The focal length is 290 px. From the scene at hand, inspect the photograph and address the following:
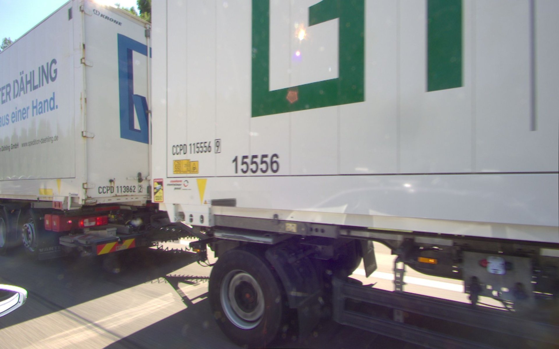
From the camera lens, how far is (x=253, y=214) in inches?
96.3

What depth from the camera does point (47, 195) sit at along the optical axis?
4741 mm

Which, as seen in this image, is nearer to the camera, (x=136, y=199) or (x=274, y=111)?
(x=274, y=111)

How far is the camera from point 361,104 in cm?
198

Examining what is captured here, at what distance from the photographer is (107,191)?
3648 millimetres

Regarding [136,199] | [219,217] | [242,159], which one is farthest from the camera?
[136,199]

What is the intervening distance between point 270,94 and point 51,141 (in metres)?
4.14

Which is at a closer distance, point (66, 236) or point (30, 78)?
point (66, 236)

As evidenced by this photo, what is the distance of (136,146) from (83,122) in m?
0.80

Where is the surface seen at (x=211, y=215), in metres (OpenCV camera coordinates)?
(-0.65, 0.32, 2.71)

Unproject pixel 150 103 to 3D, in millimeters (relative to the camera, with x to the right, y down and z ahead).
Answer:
(-1894, -1074, 4178)

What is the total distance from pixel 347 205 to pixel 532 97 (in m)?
1.16

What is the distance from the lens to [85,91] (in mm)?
3946

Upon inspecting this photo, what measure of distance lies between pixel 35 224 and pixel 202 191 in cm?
437

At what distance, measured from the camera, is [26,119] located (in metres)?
5.01

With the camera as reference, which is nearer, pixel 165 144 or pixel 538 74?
pixel 538 74

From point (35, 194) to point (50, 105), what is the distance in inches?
62.3

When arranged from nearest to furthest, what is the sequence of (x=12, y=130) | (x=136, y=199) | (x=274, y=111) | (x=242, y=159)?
(x=274, y=111) < (x=242, y=159) < (x=136, y=199) < (x=12, y=130)

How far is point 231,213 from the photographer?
2.56 metres

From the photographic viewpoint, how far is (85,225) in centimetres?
422

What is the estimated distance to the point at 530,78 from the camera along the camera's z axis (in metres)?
1.49

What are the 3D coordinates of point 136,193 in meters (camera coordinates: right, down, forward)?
(-2.00, 0.18, 4.00)

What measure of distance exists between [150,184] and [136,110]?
103 centimetres
